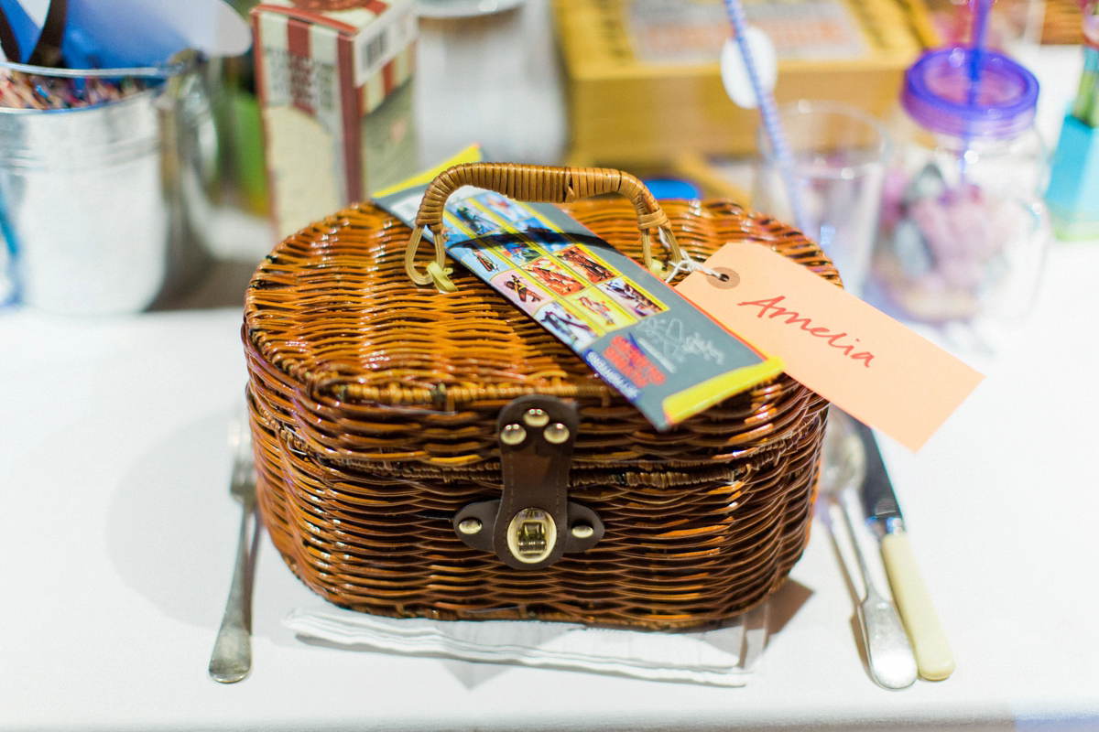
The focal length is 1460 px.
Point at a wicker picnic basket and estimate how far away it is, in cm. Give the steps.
Position in the image: (445, 453)
Edges: (247, 366), (810, 511)
Size in pixels = √((810 − 247)² + (511 − 366)²) = 581 px
Physical size ≈ 23.8 cm
Distance from the camera = focal length × physical size / size in pixels = 1460 × 23.8 / 581 = 59.8 cm
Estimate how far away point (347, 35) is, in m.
0.731
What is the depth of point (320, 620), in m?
0.629
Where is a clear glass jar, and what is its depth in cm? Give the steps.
Position in the image: (963, 191)
Edges: (955, 320), (973, 50)
Size in pixels = √((973 − 955)² + (320 − 50)²) = 271 px
Physical size ≈ 14.6 cm
Distance from the camera = focal length × physical size / size in pixels = 1460 × 14.6 / 271 = 78.7 cm
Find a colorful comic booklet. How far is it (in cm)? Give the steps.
Position in the image: (597, 303)
Edges: (406, 188), (735, 392)
Size in pixels = √((735 − 406)² + (392 − 188)²) = 387 px
Physical size ≈ 15.7 cm
Distance from the camera = focal length × physical size / size in pixels = 1460 × 15.7 / 387 = 59.2 cm
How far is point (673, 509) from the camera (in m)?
0.595
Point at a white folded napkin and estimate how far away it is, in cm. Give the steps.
Position in the image: (553, 645)
Edges: (286, 626), (757, 655)
Size in pixels = √((757 − 286)² + (655 − 626)²) = 472 px
Physical size ≈ 20.2 cm
Distance from the camera = focal length × physical size / size in pixels = 1460 × 20.2 / 472 = 62.5 cm
